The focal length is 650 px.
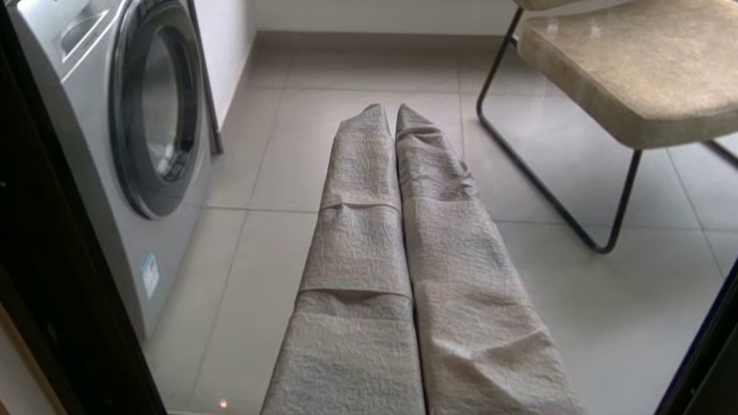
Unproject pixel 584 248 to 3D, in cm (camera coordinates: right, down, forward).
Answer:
(53.0, 10.2, 162.1)

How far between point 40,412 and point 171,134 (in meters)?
0.631

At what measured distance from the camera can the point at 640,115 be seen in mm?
1339

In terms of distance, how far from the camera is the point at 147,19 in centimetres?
119.6

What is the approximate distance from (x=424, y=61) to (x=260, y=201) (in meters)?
0.821

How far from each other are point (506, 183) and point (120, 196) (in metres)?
1.040

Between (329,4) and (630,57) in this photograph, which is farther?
(329,4)

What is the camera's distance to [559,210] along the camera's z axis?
1703 mm

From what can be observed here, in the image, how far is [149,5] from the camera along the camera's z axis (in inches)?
47.41

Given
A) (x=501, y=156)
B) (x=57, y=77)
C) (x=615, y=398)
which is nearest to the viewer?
(x=57, y=77)

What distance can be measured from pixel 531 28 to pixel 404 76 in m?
0.565

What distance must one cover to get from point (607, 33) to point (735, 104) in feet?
1.164

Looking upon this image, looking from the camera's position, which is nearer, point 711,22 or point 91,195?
point 91,195

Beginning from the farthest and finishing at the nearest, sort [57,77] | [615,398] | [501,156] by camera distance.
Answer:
[501,156] > [615,398] > [57,77]

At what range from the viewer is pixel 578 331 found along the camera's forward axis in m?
1.448

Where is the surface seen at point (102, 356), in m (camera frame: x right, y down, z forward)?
(-0.432, 0.244, 1.037)

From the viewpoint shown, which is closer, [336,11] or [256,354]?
[256,354]

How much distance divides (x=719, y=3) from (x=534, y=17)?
47.6cm

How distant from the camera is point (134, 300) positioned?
1290 mm

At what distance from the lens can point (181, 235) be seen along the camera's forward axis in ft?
4.978

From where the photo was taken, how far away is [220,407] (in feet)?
4.334

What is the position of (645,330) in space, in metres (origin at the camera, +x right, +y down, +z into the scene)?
(0.604, 0.270, 1.448)

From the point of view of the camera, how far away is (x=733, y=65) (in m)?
1.477
